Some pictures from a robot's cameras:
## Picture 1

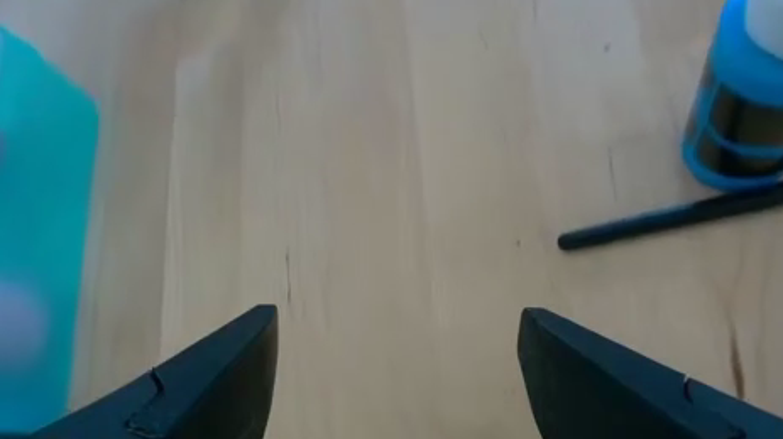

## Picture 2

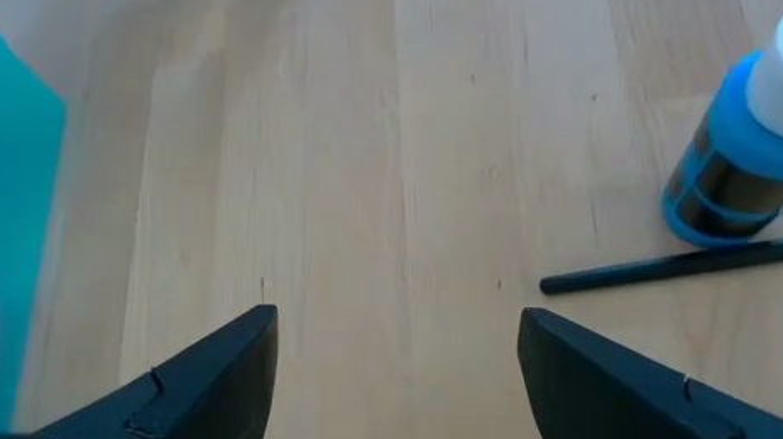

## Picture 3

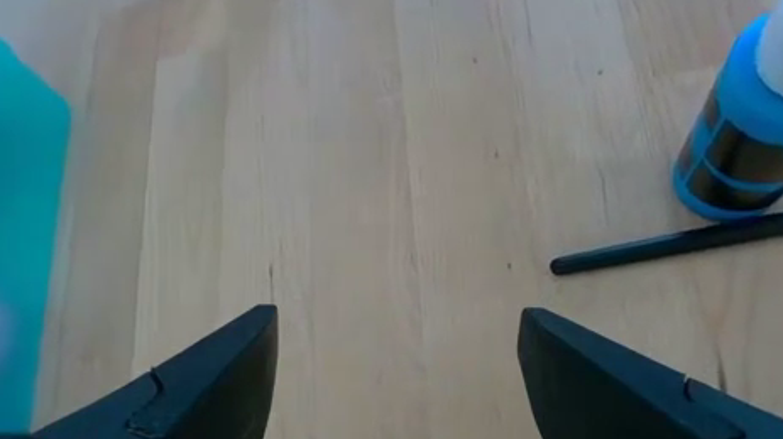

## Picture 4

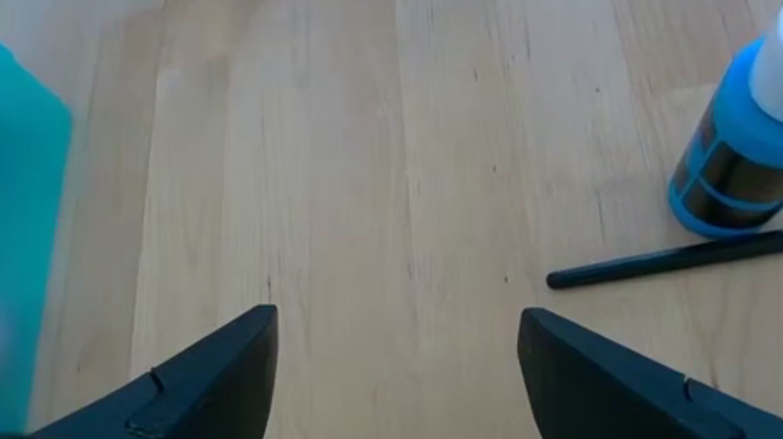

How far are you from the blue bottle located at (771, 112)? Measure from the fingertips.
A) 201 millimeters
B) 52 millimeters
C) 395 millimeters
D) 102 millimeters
D
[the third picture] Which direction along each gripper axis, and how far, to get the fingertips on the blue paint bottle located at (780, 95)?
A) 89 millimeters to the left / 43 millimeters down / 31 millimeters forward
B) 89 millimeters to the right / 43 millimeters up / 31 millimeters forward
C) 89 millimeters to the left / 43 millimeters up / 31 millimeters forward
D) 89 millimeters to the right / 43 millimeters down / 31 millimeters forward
B
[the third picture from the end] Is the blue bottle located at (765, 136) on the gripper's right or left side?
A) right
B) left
A
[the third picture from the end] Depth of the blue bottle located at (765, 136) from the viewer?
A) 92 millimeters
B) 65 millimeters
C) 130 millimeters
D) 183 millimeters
C
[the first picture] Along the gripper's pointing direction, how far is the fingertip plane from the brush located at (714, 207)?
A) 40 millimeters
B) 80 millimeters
B
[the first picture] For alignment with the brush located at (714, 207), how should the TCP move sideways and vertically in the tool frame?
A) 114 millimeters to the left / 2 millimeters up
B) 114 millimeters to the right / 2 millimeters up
B
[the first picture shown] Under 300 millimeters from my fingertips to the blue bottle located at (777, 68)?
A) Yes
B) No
A
